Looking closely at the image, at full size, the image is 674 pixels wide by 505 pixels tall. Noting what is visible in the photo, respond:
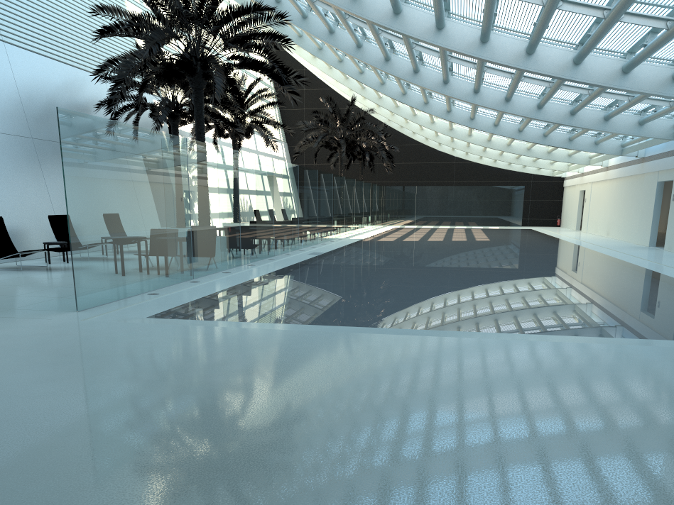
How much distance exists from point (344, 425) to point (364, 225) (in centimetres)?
3133

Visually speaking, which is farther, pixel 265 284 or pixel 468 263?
pixel 468 263

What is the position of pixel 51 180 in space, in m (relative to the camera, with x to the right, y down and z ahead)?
(-8.19, -2.03, 18.30)

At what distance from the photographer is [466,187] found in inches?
1689

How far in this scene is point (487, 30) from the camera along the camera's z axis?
12875mm

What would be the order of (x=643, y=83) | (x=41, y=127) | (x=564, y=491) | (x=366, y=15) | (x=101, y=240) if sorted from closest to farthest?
(x=564, y=491) → (x=101, y=240) → (x=643, y=83) → (x=366, y=15) → (x=41, y=127)

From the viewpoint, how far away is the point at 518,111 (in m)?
19.5

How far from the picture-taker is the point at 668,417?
430cm

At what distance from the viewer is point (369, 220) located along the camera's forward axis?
37.2 m

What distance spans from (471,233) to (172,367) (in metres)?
29.4

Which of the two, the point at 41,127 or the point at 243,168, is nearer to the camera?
the point at 243,168

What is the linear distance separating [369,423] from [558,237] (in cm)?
2810

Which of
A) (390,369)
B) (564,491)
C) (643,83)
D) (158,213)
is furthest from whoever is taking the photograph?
(643,83)

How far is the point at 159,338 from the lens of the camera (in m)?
6.80

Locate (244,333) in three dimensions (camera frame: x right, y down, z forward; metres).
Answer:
(-1.07, 0.93, 7.11)

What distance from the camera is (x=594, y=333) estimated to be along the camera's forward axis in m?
7.46

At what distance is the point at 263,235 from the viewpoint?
55.4 feet

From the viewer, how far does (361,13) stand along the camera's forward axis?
46.5 feet

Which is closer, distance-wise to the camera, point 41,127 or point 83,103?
point 41,127

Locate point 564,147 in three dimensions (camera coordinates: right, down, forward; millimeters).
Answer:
(8768, -3956, 25095)

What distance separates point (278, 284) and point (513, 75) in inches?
346

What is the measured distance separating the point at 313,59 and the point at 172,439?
30.9 meters

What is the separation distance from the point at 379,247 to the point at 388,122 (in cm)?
2332
